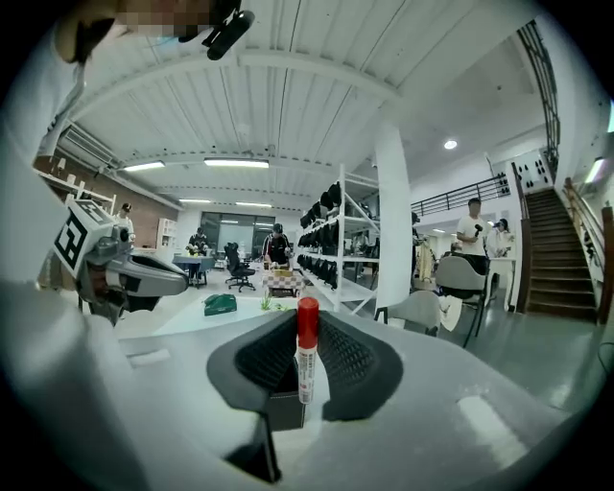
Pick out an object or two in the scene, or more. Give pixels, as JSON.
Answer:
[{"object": "pen", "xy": [306, 357]}]

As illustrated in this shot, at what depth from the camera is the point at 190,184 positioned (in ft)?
11.62

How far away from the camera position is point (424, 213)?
501.2 centimetres

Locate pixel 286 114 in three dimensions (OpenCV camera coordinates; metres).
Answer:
(-0.275, -1.669, 1.556)

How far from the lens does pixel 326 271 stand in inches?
59.99

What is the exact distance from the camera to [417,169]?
4988mm

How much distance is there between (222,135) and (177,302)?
296.6cm

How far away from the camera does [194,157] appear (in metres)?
2.18

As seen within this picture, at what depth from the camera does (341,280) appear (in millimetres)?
1298

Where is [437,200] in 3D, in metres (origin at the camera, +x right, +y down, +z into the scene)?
(5.074, -1.540, 4.402)

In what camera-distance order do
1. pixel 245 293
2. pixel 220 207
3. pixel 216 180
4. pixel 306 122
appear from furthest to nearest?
pixel 220 207 > pixel 216 180 > pixel 245 293 > pixel 306 122

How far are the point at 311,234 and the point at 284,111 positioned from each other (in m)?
1.78

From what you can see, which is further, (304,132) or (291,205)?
(291,205)

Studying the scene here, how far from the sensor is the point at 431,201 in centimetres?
472.5

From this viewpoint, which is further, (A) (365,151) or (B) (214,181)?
(B) (214,181)

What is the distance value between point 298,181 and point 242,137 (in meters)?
1.76

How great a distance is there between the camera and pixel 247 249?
15.150 ft

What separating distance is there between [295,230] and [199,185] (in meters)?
3.39
